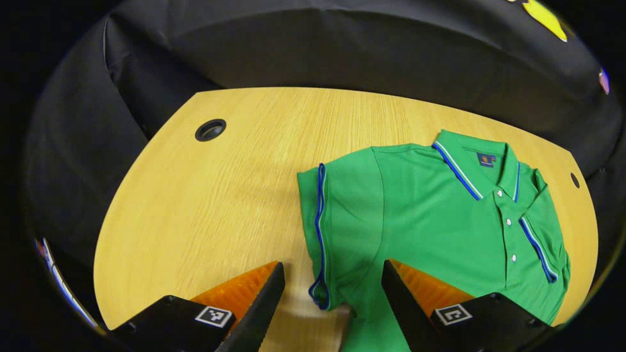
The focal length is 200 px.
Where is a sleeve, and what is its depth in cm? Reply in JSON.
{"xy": [339, 185], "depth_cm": 21.1}
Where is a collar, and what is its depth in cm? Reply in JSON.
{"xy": [456, 145], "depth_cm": 24.7}
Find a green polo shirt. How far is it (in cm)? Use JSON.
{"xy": [442, 206], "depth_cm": 20.0}
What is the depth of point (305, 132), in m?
0.26
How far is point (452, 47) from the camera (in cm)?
22.0
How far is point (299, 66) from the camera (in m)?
0.30
